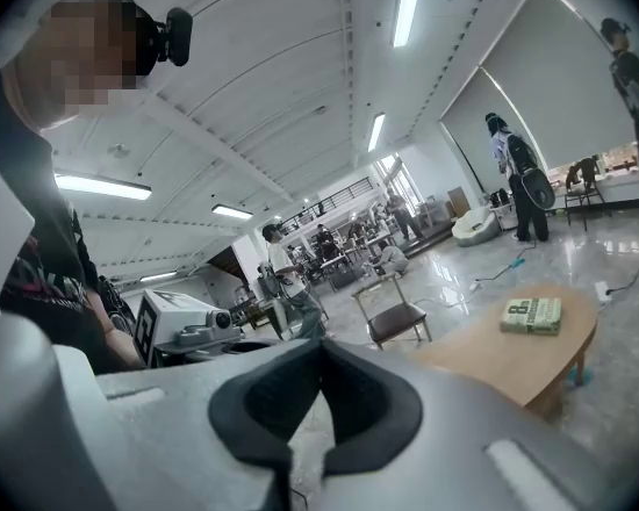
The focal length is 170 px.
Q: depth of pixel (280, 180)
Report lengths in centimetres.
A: 356 centimeters.
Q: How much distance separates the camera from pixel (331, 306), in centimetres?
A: 361 centimeters.
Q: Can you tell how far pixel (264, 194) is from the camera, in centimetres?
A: 377 centimeters.
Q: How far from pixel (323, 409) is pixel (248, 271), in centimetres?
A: 411 centimeters.
